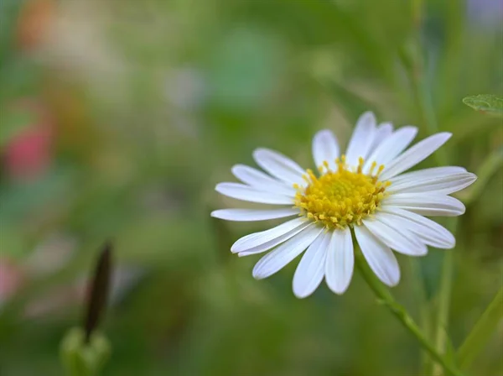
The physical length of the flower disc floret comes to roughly 0.4in.
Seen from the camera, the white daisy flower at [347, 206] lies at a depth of 4.0in.
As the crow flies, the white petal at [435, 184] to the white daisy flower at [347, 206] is 0.4in.
